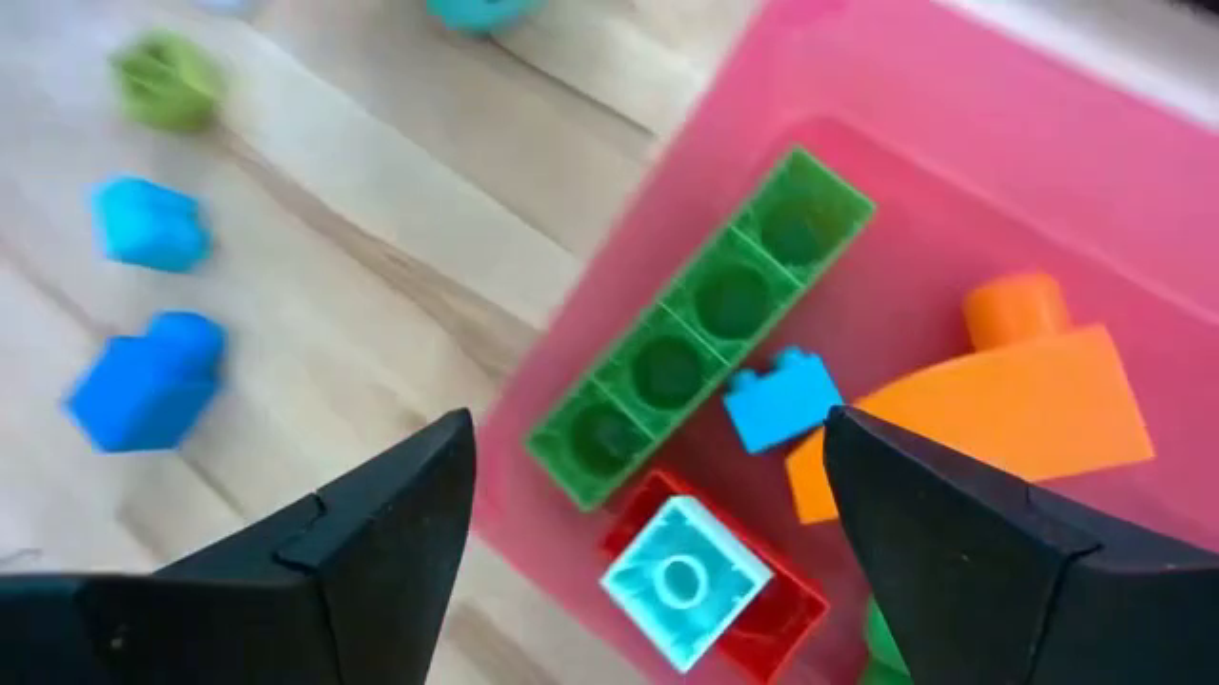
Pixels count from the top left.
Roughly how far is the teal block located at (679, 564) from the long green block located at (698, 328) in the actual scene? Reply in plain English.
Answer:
Roughly 7.1 cm.
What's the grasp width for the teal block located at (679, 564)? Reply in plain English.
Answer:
3.2 cm wide.
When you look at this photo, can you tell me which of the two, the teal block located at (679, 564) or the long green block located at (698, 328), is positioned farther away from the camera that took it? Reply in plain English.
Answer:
The long green block.
